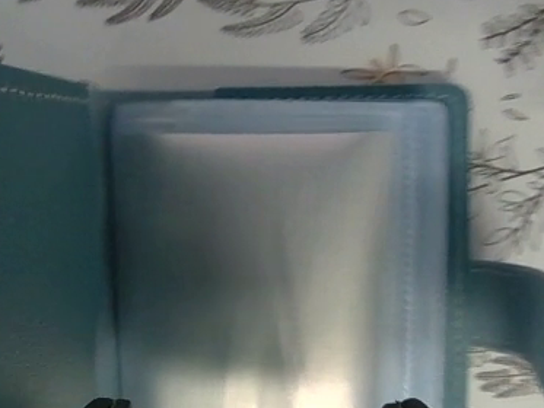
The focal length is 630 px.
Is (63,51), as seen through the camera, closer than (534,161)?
Yes

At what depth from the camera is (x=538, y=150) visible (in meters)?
0.156

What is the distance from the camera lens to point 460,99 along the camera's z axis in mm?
147

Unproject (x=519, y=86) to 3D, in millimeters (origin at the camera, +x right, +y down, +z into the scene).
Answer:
(59, -28, 153)

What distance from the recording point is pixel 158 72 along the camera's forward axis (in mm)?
139

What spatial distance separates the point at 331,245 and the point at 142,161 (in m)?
0.043

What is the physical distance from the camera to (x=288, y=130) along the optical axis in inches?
5.16

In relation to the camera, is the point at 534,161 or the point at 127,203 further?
the point at 534,161

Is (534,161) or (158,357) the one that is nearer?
(158,357)

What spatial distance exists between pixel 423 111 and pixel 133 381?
85 mm

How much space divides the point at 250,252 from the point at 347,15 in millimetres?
59

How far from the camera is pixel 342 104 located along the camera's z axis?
134 mm

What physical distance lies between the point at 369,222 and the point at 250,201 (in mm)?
26

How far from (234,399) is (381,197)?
2.10 inches

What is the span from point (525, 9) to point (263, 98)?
67mm

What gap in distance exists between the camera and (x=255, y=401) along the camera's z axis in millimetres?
135

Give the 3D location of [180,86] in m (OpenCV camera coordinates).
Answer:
(-0.021, -0.026, 0.140)

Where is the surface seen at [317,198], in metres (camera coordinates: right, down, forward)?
(0.009, -0.001, 0.132)

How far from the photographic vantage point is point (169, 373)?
133 millimetres

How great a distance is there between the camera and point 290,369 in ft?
0.444

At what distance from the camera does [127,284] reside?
13.2 centimetres
